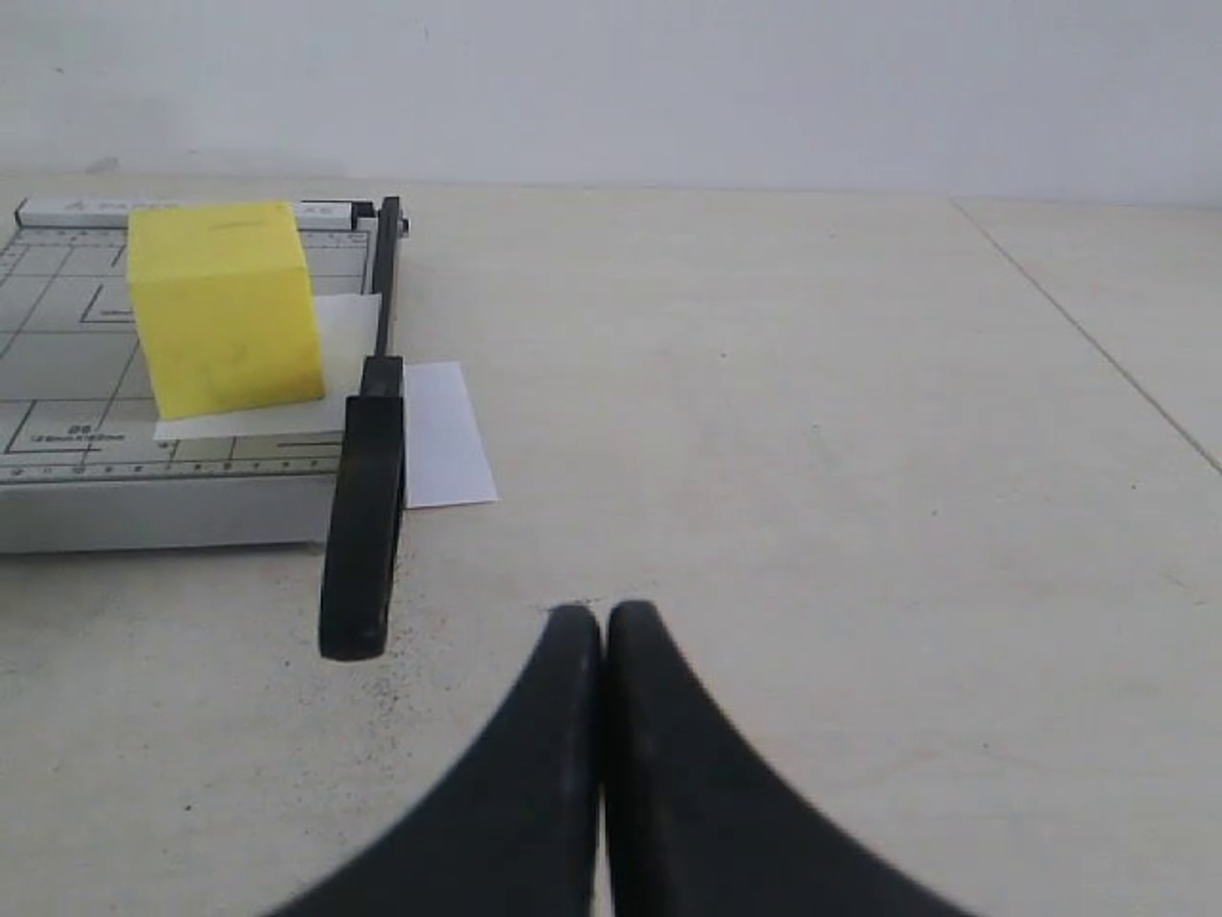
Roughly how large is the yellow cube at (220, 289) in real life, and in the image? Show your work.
Physical size ≈ 8.1 cm
Edge pixels: (209, 204), (237, 407)
Size in pixels = √((237 − 209)² + (407 − 204)²) = 205 px
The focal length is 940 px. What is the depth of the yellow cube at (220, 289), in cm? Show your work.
Depth = focal length × physical size / size in pixels = 940 × 8.1 / 205 = 37.1 cm
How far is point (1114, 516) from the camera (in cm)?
41.6
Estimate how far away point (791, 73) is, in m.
0.638
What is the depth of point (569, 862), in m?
0.066
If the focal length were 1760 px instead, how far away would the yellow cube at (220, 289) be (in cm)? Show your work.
Depth = focal length × physical size / size in pixels = 1760 × 8.1 / 205 = 69.5 cm
